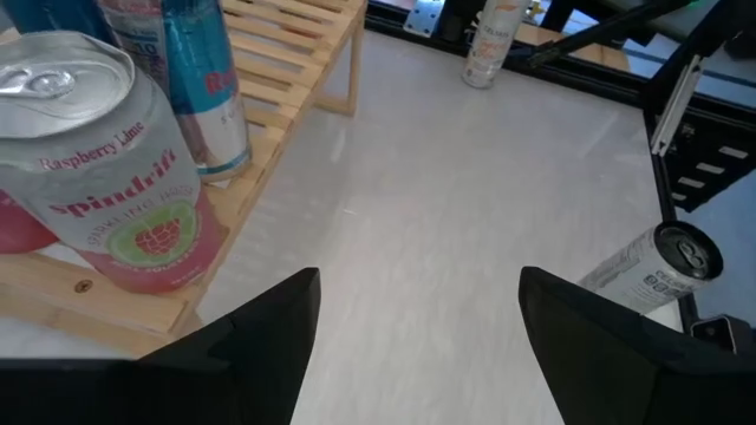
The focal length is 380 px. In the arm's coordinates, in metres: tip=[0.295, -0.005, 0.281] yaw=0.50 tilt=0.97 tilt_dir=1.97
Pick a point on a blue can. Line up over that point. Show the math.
Blue can: pixel (202, 82)
Going straight down, the gripper lands at: (344, 421)
Gap right in the picture ≈ -0.098 m
Gap up in the picture ≈ 0.122 m
Picture right, in the arm's axes = (cos(yaw), sin(yaw)) = (cos(0.50), sin(0.50)) = (0.878, 0.479)
Picture up, in the arm's axes = (-sin(yaw), cos(yaw)) = (-0.479, 0.878)
Move = gap right × picture right + gap up × picture up = -0.098 × (0.878, 0.479) + 0.122 × (-0.479, 0.878) = (-0.144, 0.060) m
New position = tip + move = (0.295, -0.005) + (-0.144, 0.060) = (0.151, 0.055) m
Length of the move = √((-0.144)² + 0.060²) = 0.156 m
Lined up to begin with (within 0.02 m)? 0.156 ≥ 0.02, so no
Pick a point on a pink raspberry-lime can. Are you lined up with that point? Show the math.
Pink raspberry-lime can: pixel (100, 177)
Going straight down, the gripper lands at: (344, 421)
Gap right in the picture ≈ -0.106 m
Gap up in the picture ≈ 0.039 m
Picture right, in the arm's axes = (cos(yaw), sin(yaw)) = (cos(0.50), sin(0.50)) = (0.878, 0.479)
Picture up, in the arm's axes = (-sin(yaw), cos(yaw)) = (-0.479, 0.878)
Move = gap right × picture right + gap up × picture up = -0.106 × (0.878, 0.479) + 0.039 × (-0.479, 0.878) = (-0.112, -0.017) m
New position = tip + move = (0.295, -0.005) + (-0.112, -0.017) = (0.183, -0.022) m
Length of the move = √((-0.112)² + (-0.017)²) = 0.113 m
Lined up (within 0.02 m)? 0.113 ≥ 0.02, so no
